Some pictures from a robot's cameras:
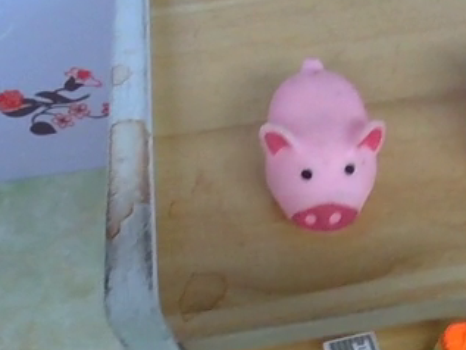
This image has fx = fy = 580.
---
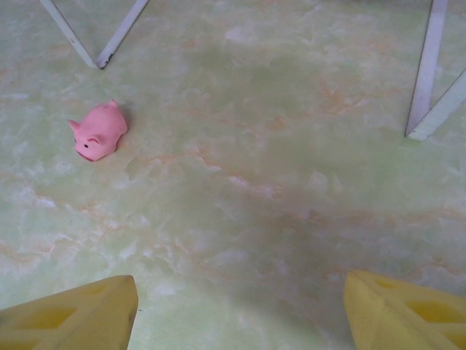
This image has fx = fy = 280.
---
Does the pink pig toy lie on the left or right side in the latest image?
left
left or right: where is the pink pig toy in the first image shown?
right
